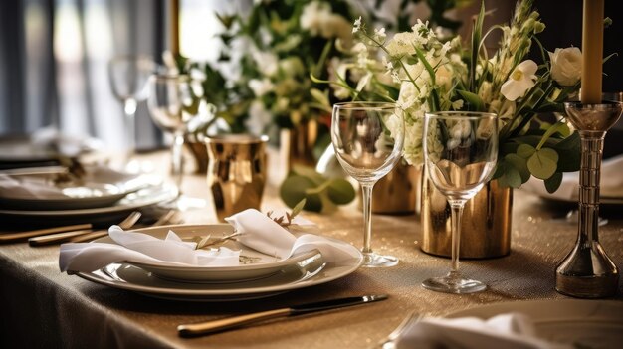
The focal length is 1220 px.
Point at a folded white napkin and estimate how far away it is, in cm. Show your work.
Position in the image: (190, 257)
Opposite edges: (59, 257), (351, 251)
Span in the image = √((351 - 59)² + (257 - 251)²) = 292 px
Physical span ≈ 29.5 cm
Distance = focal length × physical span / span in the image = 1220 × 29.5 / 292 = 123.3 cm
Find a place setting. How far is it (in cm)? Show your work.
Position in the image: (211, 260)
Opposite edges: (59, 262), (360, 257)
Span in the image = √((360 - 59)² + (262 - 257)²) = 301 px
Physical span ≈ 30.2 cm
Distance = focal length × physical span / span in the image = 1220 × 30.2 / 301 = 122.4 cm
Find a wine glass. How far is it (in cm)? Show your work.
Position in the image: (458, 175)
Opposite edges: (454, 292), (462, 111)
Span in the image = √((462 - 454)² + (292 - 111)²) = 181 px
Physical span ≈ 17.3 cm
Distance = focal length × physical span / span in the image = 1220 × 17.3 / 181 = 116.6 cm
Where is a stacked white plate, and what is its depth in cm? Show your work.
Position in the image: (223, 277)
Opposite edges: (78, 273), (360, 263)
Span in the image = √((360 - 78)² + (273 - 263)²) = 282 px
Physical span ≈ 27.7 cm
Distance = focal length × physical span / span in the image = 1220 × 27.7 / 282 = 119.8 cm
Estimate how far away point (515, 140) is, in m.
1.326
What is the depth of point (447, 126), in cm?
114.8
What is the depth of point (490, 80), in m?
1.345
